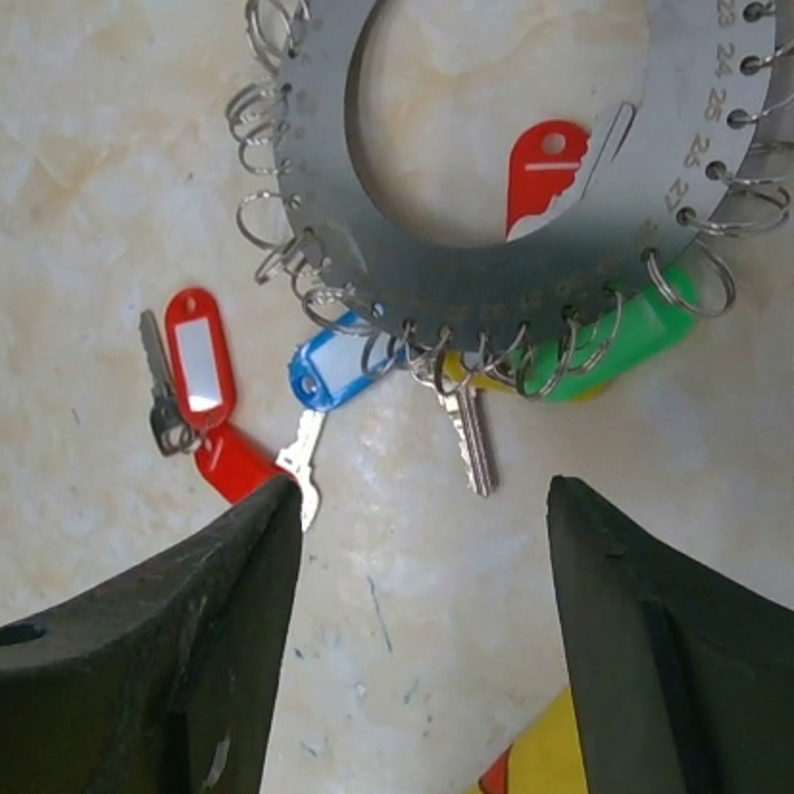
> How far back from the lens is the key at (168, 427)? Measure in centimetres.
27.0 centimetres, roughly.
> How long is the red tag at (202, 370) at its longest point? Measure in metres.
Estimated 0.048 metres.
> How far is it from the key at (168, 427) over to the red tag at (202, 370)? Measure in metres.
It comes to 0.030 metres.
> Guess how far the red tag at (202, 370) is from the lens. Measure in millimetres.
I'd estimate 256 millimetres.
